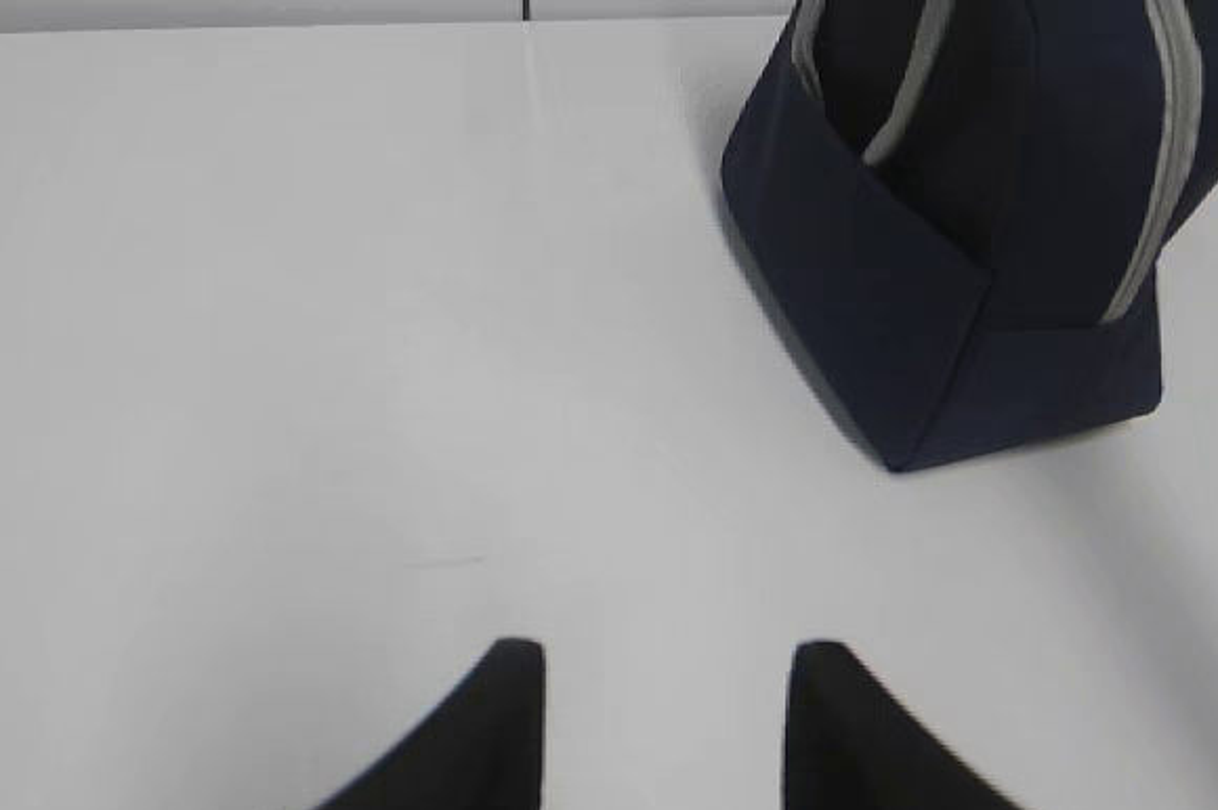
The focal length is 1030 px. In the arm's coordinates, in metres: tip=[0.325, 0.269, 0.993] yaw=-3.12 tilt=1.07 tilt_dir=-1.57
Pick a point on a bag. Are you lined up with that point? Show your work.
Bag: pixel (960, 179)
Going straight down, the gripper lands: below the image
Gap right in the image ≈ 0.114 m
Gap up in the image ≈ 0.279 m
Image right, in the arm's axes = (cos(yaw), sin(yaw)) = (cos(-3.12), sin(-3.12)) = (-1.000, -0.022)
Image up, in the arm's axes = (-sin(yaw), cos(yaw)) = (0.022, -1.000)
Move = gap right × image right + gap up × image up = 0.114 × (-1.000, -0.022) + 0.279 × (0.022, -1.000) = (-0.108, -0.282) m
Target = tip + move = (0.325, 0.269) + (-0.108, -0.282) = (0.217, -0.013) m
Distance to move = √((-0.108)² + (-0.282)²) = 0.302 m
Lined up (within 0.02 m)? 0.302 ≥ 0.02, so no
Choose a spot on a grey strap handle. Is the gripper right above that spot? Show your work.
Grey strap handle: pixel (891, 131)
Going straight down, the gripper lands: below the image
Gap right in the image ≈ 0.093 m
Gap up in the image ≈ 0.310 m
Image right, in the arm's axes = (cos(yaw), sin(yaw)) = (cos(-3.12), sin(-3.12)) = (-1.000, -0.022)
Image up, in the arm's axes = (-sin(yaw), cos(yaw)) = (0.022, -1.000)
Move = gap right × image right + gap up × image up = 0.093 × (-1.000, -0.022) + 0.310 × (0.022, -1.000) = (-0.086, -0.312) m
Target = tip + move = (0.325, 0.269) + (-0.086, -0.312) = (0.239, -0.043) m
Distance to move = √((-0.086)² + (-0.312)²) = 0.324 m
Lined up (within 0.02 m)? 0.324 ≥ 0.02, so no
